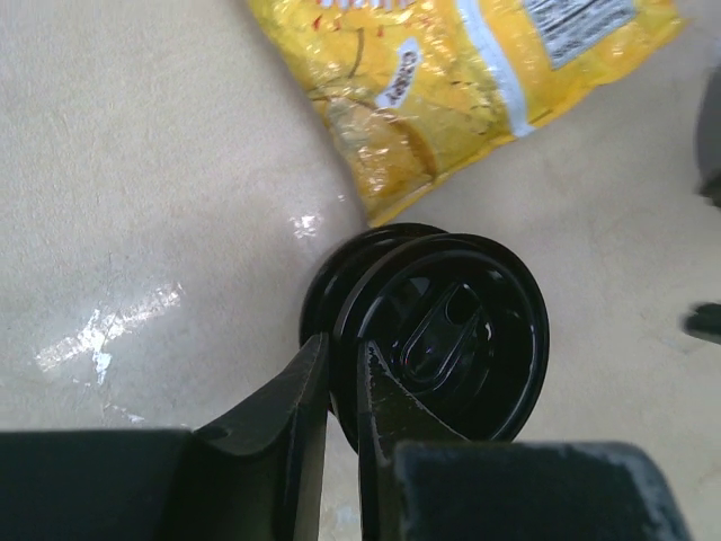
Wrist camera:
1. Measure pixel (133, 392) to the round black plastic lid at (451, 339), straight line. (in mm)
133 mm
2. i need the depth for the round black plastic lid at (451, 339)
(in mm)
173 mm
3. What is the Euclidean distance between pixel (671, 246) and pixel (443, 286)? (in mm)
158 mm
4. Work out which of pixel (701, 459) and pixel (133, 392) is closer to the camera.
pixel (133, 392)
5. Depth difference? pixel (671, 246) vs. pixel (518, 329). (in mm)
71 mm
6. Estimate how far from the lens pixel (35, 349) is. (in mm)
172 mm
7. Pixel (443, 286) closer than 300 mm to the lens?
yes
